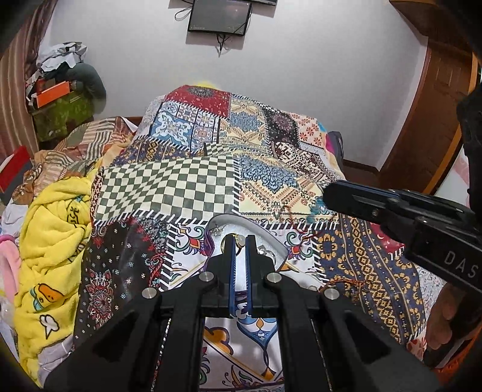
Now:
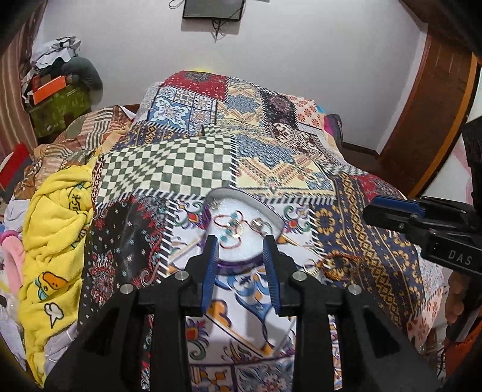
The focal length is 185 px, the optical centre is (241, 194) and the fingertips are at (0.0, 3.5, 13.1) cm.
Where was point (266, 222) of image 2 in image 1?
[269, 250]
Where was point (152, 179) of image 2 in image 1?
[153, 201]
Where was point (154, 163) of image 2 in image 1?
[155, 183]
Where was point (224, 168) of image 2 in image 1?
[226, 191]
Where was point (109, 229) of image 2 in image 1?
[108, 248]
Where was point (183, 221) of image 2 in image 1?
[185, 247]
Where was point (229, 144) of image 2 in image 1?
[232, 166]
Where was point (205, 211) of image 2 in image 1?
[207, 237]
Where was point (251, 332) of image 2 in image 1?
[253, 358]
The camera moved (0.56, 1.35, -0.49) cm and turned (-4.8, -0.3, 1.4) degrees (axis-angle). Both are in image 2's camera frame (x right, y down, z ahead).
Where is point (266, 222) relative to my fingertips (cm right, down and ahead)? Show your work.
Match in image 1: (269, 250)
Lens distortion: too large to triangulate
Estimated depth: about 21.9 cm
Right of the camera = (x - centre x) * depth / focal length = (266 - 241) * 21.9 / 185 = 3.0 cm
Down from the camera = (y - centre y) * depth / focal length = (222 - 194) * 21.9 / 185 = 3.3 cm
From the fingertips = (right, down, depth) - fingertips = (3.0, 3.3, 21.9) - (0.0, 3.5, 13.1) = (3.0, -0.2, 8.8) cm
Between the fingers? no
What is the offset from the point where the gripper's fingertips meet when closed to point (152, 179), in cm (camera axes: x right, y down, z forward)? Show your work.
Match in image 1: (153, 201)
Lens distortion: small
Without the rotation = (153, 201) rotated by (4.8, 0.3, -1.4) degrees = (154, 188)
Disparity in y = 188 - 179 = 9 px, too small to triangulate
Estimated depth: about 23.9 cm
Right of the camera: about -12.5 cm
Down from the camera: about -2.1 cm
From the fingertips = (right, down, depth) - fingertips = (-12.5, -2.1, 23.9) - (0.0, 3.5, 13.1) = (-12.5, -5.6, 10.8) cm
Between the fingers? no
